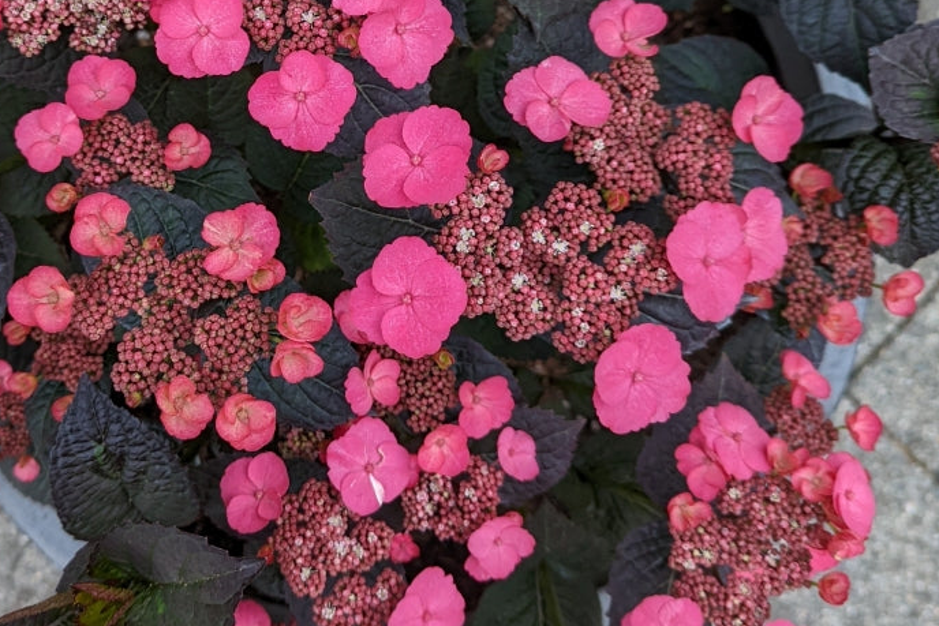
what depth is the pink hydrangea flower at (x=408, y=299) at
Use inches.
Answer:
~25.4 in
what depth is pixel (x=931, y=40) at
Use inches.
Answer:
~28.0 in
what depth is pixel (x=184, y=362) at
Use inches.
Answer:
~25.9 in
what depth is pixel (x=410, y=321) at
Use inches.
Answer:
~25.4 in
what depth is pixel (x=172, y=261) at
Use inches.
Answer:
~26.3 in
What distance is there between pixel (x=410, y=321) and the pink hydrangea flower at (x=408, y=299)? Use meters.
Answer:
~0.008 m
